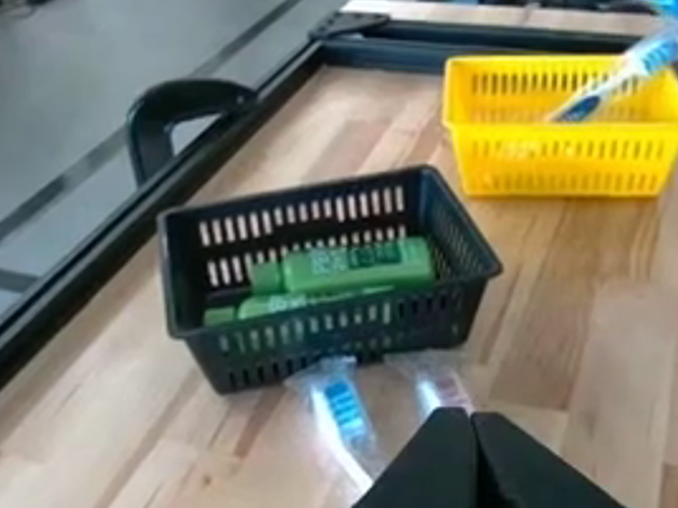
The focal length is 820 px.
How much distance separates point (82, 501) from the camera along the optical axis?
0.355 m

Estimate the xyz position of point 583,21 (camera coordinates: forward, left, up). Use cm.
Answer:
(80.4, -23.8, 22.6)

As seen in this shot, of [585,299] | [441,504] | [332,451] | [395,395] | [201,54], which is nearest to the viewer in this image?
[441,504]

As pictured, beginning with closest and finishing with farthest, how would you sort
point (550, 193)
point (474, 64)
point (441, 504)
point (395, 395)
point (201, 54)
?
point (441, 504) < point (395, 395) < point (550, 193) < point (474, 64) < point (201, 54)

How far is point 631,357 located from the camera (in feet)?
1.312

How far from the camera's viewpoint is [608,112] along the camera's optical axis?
0.560 meters

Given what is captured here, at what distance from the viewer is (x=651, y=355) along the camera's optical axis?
1.314ft

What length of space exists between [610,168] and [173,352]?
288 millimetres

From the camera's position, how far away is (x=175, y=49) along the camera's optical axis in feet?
11.484

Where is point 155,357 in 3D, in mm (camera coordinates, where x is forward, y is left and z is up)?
(433, 96, -55)

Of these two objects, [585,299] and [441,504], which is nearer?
[441,504]

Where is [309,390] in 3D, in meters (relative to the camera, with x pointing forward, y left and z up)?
(0.387, 0.013, -0.065)

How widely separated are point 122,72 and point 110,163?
801mm

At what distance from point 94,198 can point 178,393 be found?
7.188 feet

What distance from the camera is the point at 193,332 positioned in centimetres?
36.2

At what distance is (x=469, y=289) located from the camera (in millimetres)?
386

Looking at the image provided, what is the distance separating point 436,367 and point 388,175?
0.124 meters

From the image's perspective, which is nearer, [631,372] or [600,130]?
[631,372]

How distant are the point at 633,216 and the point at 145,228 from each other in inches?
12.19

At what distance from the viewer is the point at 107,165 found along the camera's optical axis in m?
2.669

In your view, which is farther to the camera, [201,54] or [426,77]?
[201,54]

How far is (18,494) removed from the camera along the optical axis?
362 mm

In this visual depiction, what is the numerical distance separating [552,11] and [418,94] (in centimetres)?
23.1
